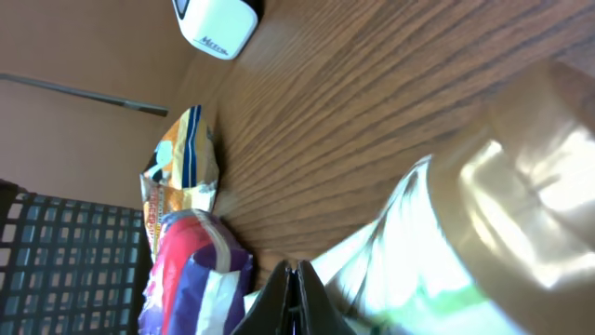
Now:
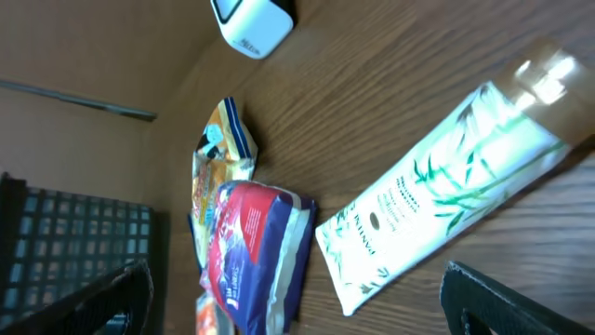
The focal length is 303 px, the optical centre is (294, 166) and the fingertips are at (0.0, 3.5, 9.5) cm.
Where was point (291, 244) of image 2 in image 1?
[213, 315]
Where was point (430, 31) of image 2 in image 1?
[393, 29]
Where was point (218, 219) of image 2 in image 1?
[155, 259]
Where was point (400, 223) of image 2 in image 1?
out of view
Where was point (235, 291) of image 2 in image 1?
out of view
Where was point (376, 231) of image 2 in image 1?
out of view
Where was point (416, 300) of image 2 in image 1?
out of view
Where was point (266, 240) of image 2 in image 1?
[177, 311]
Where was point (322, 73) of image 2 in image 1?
[277, 82]
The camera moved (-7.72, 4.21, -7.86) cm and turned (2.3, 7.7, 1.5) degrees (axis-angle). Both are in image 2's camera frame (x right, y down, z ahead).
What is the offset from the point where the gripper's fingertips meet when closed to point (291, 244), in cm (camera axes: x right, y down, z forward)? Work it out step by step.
Same point in image 1: (213, 315)
Lens distortion: small
Without the rotation = (213, 315) rotated by (-2.3, -7.7, -1.5) degrees = (170, 341)
Parallax in x = 170 − 291 = -121 px
Pixels from centre = 170 − 294 = -124 px
Depth = (focal length × move right − pixels from centre × move ahead) ÷ parallax = (303 × (-7.72) − (-124) × (-7.86)) ÷ (-121) = (-2339.16 − 974.64) ÷ (-121) = -3313.8 ÷ (-121) = 27.4 cm
Right of the camera = (x − centre x) × depth ÷ focal length = (291 − 294) × 27.4 ÷ 303 = -0.3 cm
Down from the camera = (y − centre y) × depth ÷ focal length = (244 − 166) × 27.4 ÷ 303 = 7.1 cm
From the fingertips = (right, down, depth) − fingertips = (-0.3, 7.1, 27.4) − (0.0, 3.5, 9.5) = (-0.3, 3.6, 17.9) cm
Between the fingers? no
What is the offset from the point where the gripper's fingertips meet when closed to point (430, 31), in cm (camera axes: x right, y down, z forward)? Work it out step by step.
Same point in image 1: (393, 29)
Lens distortion: small
Without the rotation = (393, 29) rotated by (-2.3, -7.7, -1.5) degrees = (345, 46)
Parallax in x = 345 − 430 = -85 px
Pixels from centre = 345 − 294 = 51 px
Depth = (focal length × move right − pixels from centre × move ahead) ÷ parallax = (303 × (-7.72) − 51 × (-7.86)) ÷ (-85) = (-2339.16 − (-400.86)) ÷ (-85) = -1938.3 ÷ (-85) = 22.8 cm
Right of the camera ≈ 10.4 cm
Down from the camera ≈ -10.3 cm
From the fingertips = (right, down, depth) − fingertips = (10.4, -10.3, 22.8) − (0.0, 3.5, 9.5) = (10.4, -13.8, 13.3) cm
Between the fingers? no
